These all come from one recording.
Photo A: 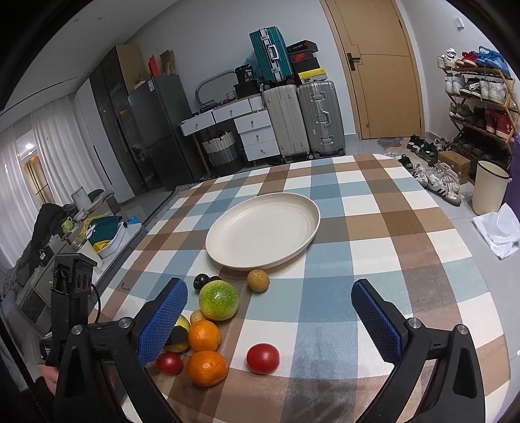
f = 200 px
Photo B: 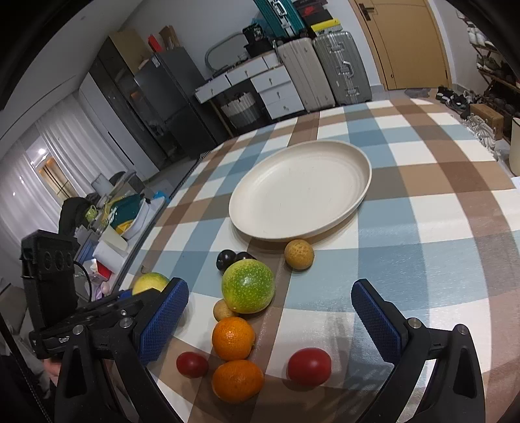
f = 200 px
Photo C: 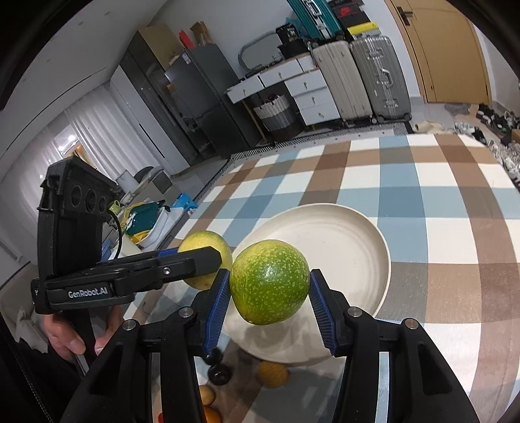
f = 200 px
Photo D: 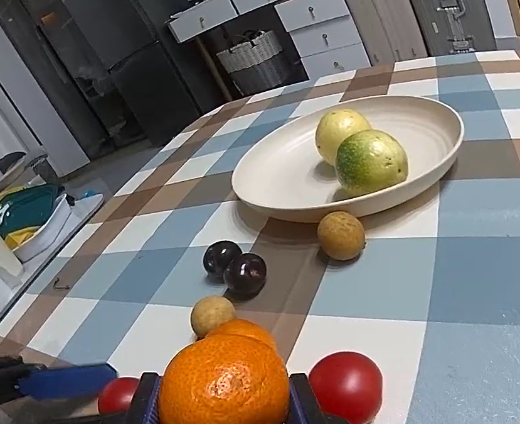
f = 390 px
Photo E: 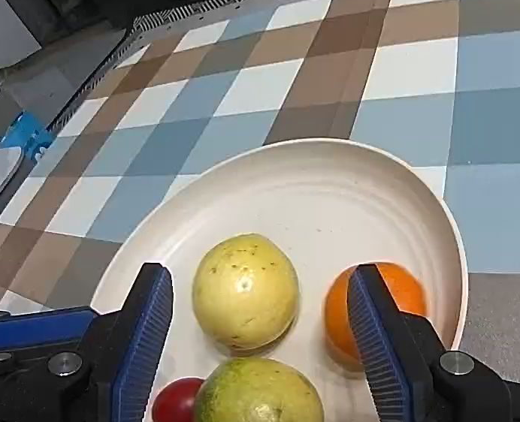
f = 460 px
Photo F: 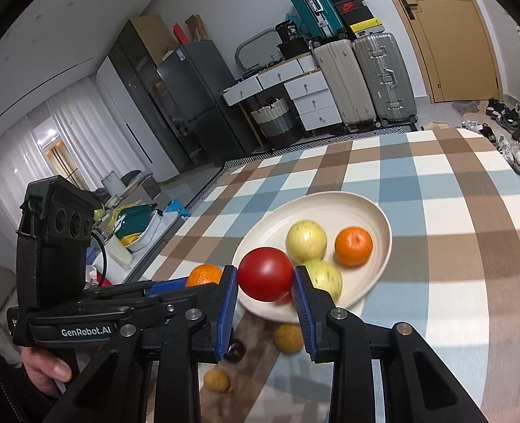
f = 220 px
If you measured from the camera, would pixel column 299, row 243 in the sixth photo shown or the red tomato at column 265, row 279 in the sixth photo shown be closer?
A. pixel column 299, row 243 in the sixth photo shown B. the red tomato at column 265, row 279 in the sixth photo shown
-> B
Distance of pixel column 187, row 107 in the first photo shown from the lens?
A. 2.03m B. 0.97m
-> A
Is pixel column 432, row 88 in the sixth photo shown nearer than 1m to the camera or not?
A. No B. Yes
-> A
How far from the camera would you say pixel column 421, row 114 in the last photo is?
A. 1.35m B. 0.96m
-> A
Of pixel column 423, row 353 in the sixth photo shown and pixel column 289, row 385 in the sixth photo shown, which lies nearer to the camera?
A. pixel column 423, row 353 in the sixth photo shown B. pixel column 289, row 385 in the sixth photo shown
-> A
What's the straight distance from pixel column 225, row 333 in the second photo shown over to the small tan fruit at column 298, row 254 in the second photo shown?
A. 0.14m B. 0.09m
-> B
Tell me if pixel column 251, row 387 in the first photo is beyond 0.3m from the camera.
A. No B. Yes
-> A
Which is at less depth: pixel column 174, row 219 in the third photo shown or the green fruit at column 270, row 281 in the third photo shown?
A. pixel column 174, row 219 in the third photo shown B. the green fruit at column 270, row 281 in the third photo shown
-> B
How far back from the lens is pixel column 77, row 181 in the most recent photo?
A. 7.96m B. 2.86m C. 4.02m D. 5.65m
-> B
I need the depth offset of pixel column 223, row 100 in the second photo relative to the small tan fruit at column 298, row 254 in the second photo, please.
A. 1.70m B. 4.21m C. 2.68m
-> A
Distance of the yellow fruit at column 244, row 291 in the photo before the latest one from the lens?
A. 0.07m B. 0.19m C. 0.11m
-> B
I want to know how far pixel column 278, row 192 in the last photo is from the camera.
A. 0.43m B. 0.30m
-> A
